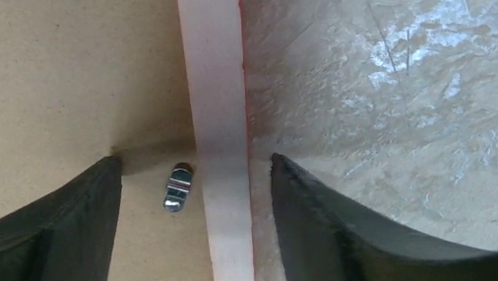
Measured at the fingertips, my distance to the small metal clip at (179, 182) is 1.4 cm.
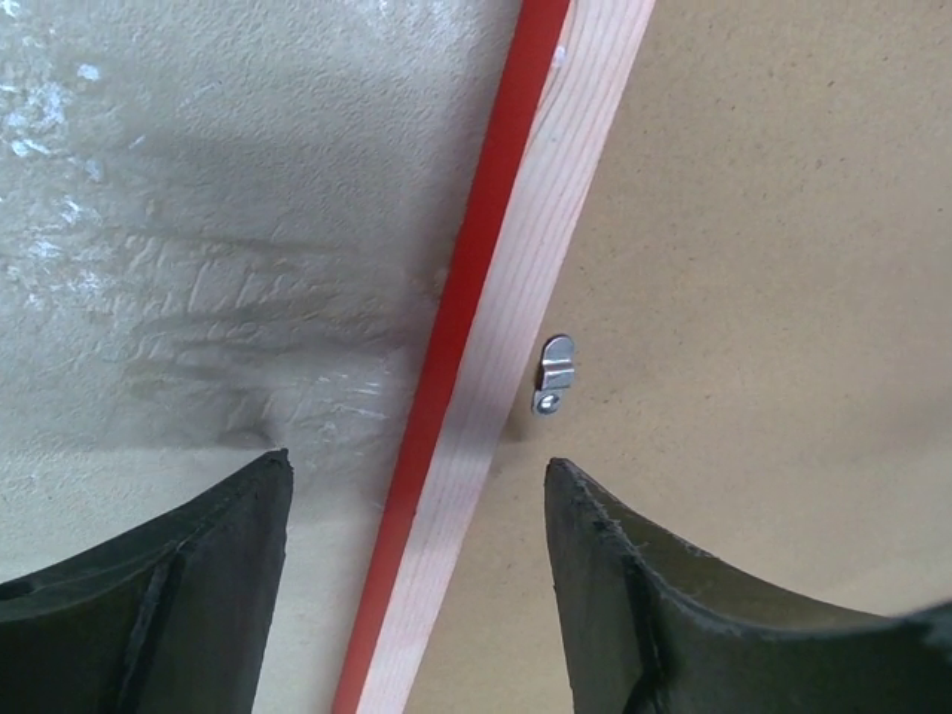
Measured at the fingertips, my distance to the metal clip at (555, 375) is 3.9 cm.
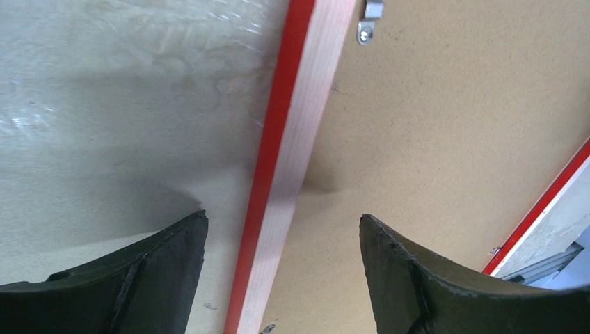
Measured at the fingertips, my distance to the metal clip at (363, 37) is 9.0 cm.
